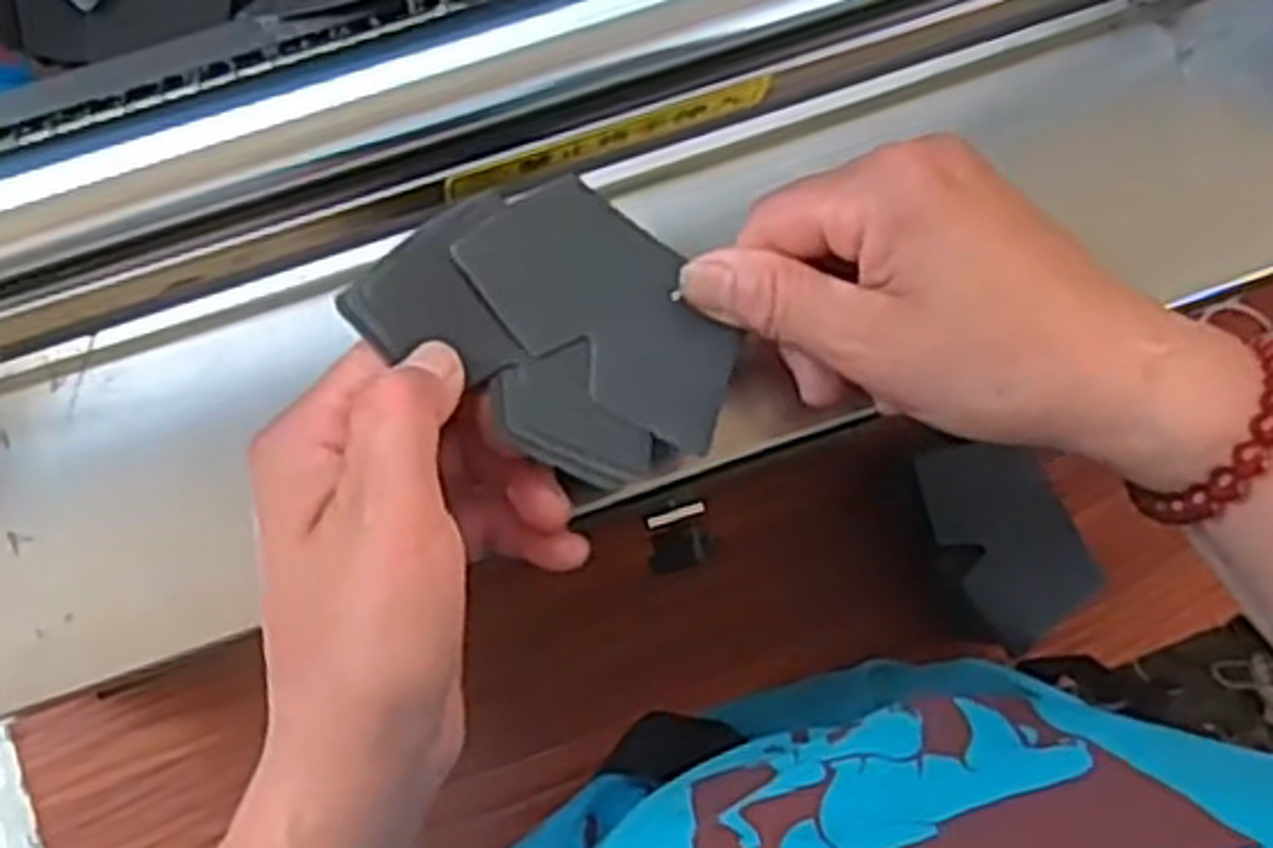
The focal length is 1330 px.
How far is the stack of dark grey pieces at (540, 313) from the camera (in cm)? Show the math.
Edges: (417, 228), (707, 450)
Actual span ~ 9.8 cm
Span in the image = sqrt((707 - 417)**2 + (450 - 228)**2) = 365 px
Distance = focal length * actual span / span in the image = 1330 * 9.8 / 365 = 35.7 cm
